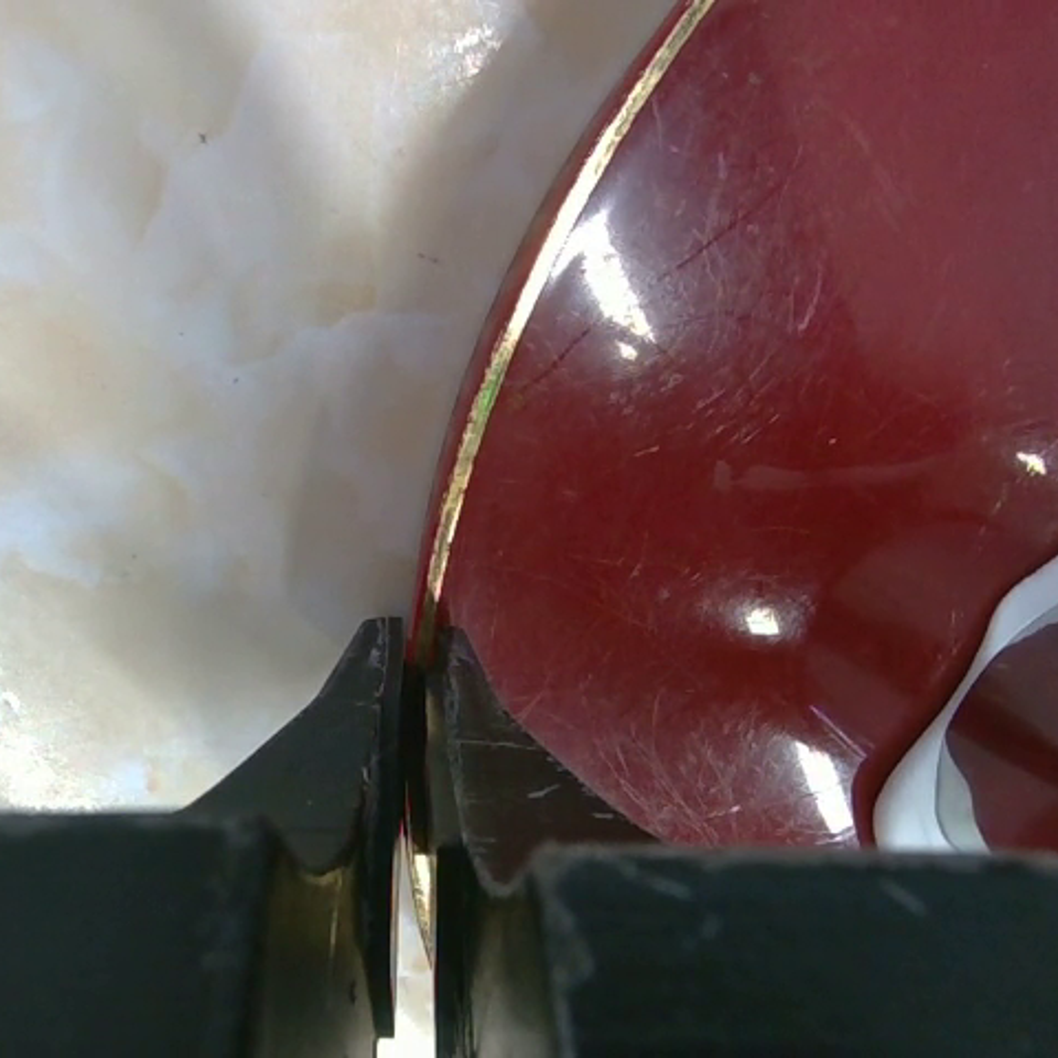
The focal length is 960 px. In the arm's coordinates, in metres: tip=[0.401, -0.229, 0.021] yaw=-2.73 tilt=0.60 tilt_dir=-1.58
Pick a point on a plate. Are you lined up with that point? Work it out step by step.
Plate: pixel (871, 287)
Where the gripper would land if lowered straight down: (410, 652)
Error right in the image ≈ 0.071 m
Error up in the image ≈ 0.055 m
Image right, in the arm's axes = (cos(yaw), sin(yaw)) = (cos(-2.73), sin(-2.73)) = (-0.916, -0.400)
Image up, in the arm's axes = (-sin(yaw), cos(yaw)) = (0.400, -0.916)
Move = error right · image right + error up · image up = 0.071 · (-0.916, -0.400) + 0.055 · (0.400, -0.916) = (-0.043, -0.079) m
Target = tip + move = (0.401, -0.229) + (-0.043, -0.079) = (0.358, -0.308) m
Length of the move = √((-0.043)² + (-0.079)²) = 0.090 m
Lined up (within 0.02 m)? 0.090 ≥ 0.02, so no
